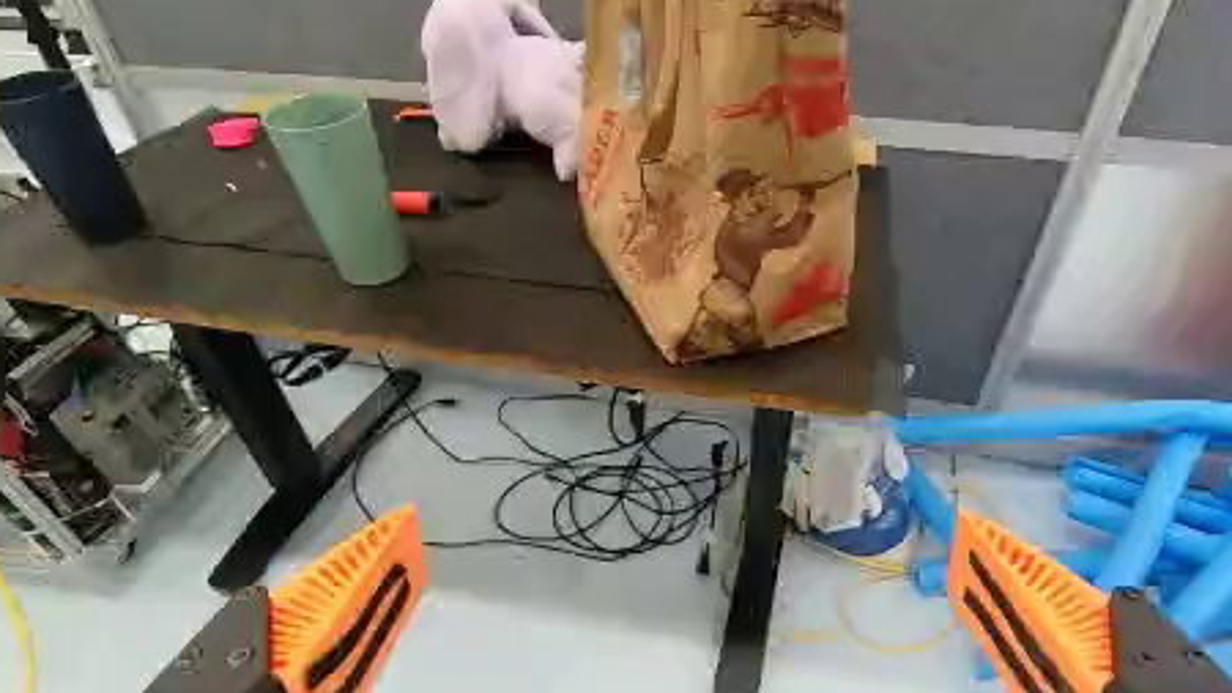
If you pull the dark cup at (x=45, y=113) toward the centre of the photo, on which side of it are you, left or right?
right

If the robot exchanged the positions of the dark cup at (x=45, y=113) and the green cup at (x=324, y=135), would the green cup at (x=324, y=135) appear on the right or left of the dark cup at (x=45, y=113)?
left

